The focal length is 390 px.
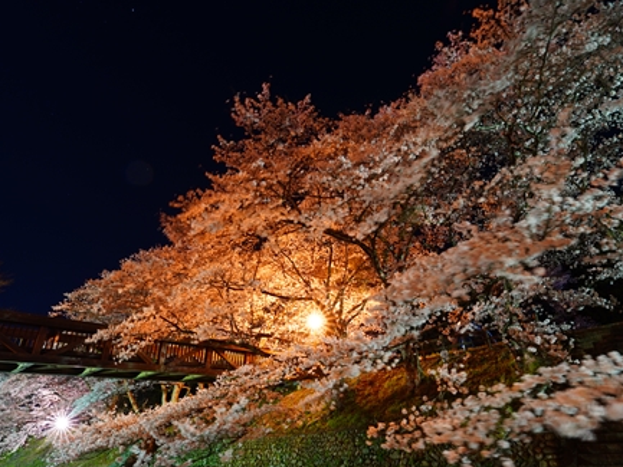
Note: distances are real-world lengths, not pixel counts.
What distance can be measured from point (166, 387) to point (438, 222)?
19353 mm

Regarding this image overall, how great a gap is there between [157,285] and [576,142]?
15.2 meters

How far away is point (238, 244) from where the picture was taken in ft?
40.4

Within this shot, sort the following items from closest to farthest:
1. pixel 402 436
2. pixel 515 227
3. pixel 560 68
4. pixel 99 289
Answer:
1. pixel 515 227
2. pixel 560 68
3. pixel 402 436
4. pixel 99 289

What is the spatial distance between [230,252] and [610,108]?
33.0ft

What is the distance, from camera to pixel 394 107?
1324cm

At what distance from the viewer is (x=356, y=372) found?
300 inches

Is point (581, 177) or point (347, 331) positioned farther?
point (347, 331)

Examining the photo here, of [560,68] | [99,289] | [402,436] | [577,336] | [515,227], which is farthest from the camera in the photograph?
[99,289]

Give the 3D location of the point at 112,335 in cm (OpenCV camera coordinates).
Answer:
(-703, 367, 1510)

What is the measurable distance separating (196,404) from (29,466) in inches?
874

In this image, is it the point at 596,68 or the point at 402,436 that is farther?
the point at 402,436

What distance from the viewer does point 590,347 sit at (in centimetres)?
1235

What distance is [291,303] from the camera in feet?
43.4

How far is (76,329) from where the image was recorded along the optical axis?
14.7 m

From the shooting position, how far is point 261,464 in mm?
15776

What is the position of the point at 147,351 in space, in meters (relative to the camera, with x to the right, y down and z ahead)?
(-6.30, 4.61, 16.28)

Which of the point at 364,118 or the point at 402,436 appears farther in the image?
the point at 364,118

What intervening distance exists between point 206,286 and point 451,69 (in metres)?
9.51

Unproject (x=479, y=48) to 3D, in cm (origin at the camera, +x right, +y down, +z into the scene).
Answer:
(481, -528, 1061)

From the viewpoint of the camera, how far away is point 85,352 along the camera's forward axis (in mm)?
15128

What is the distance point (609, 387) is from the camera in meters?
3.88

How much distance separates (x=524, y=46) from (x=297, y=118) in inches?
298
